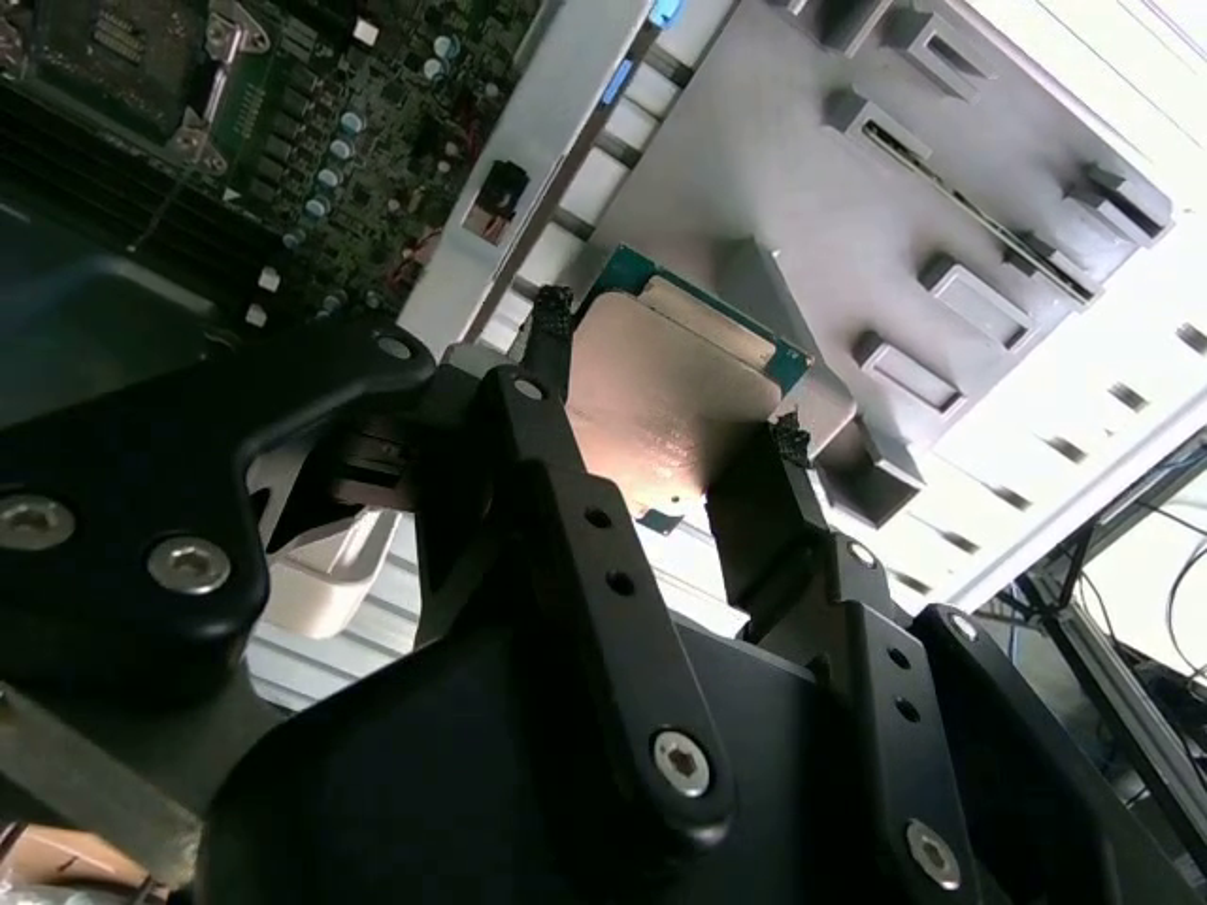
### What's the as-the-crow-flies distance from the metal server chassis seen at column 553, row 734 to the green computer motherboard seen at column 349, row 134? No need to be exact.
Around 30 cm

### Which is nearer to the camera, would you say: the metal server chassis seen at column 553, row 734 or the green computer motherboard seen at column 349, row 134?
The metal server chassis

